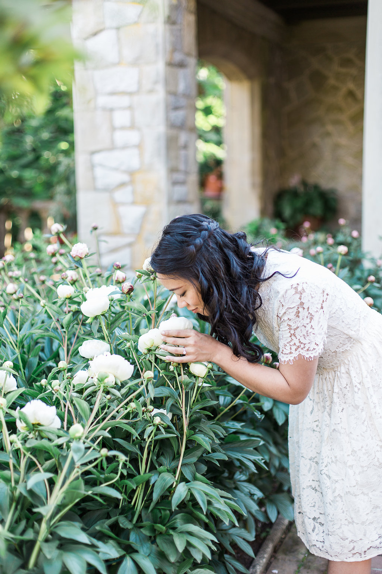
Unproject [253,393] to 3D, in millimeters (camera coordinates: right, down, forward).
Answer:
(249, 426, 2105)

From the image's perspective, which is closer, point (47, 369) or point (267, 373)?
point (267, 373)

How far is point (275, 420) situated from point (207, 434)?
2.63 feet

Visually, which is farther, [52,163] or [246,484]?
[52,163]

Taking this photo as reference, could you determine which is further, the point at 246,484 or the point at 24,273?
the point at 24,273

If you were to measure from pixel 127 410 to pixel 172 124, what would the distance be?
314 centimetres

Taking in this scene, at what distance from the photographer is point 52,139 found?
7258mm

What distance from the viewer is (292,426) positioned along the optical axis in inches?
73.4

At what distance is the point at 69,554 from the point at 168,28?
3.65 meters

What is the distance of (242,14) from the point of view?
19.3ft

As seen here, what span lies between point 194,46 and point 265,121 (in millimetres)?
2816

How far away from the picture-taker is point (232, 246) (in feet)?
4.78

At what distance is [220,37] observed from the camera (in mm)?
5598

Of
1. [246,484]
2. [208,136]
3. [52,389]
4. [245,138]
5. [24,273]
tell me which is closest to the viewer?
[52,389]

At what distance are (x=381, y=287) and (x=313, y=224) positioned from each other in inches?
176

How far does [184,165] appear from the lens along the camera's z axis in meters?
4.15

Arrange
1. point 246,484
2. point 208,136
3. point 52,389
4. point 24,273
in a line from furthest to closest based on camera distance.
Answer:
point 208,136, point 24,273, point 246,484, point 52,389

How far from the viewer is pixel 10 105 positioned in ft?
2.64

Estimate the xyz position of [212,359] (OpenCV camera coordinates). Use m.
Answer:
(0.06, 0.19, 1.39)

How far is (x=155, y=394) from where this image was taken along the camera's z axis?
1416 millimetres

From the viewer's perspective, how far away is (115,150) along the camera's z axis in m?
4.04

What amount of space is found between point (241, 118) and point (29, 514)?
20.0ft

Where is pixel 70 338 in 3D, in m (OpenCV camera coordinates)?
(-0.45, 0.19, 1.97)
